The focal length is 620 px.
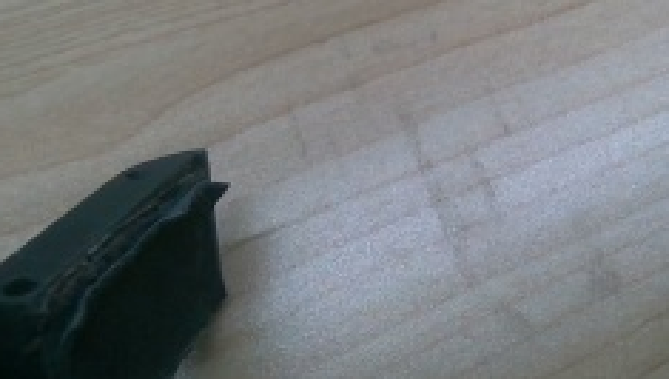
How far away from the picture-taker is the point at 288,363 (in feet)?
0.334

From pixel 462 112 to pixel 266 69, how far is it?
0.037 meters

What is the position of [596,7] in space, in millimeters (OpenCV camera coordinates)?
(52, -36, 115)

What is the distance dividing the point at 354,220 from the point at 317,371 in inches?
0.97

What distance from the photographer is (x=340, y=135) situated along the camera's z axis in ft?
0.367

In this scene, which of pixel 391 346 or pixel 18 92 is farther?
pixel 18 92

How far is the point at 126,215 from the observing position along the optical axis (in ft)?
0.241

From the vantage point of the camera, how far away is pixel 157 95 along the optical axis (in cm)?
11.8

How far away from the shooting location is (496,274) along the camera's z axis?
102 millimetres

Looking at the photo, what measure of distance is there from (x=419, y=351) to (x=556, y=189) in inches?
1.43

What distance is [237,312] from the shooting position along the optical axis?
4.13 inches

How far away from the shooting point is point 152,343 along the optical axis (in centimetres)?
7.8

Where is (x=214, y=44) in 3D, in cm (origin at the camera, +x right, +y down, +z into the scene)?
(-2.2, -2.8, 12.0)

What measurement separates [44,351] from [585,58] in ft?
0.319

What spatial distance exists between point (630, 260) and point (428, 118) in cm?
4.3

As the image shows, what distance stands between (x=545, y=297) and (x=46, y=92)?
96 millimetres

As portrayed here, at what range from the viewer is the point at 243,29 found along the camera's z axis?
12.1cm

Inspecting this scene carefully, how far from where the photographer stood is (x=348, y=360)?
3.96 inches

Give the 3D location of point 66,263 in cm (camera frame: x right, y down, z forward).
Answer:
(-2.5, 0.7, 6.5)
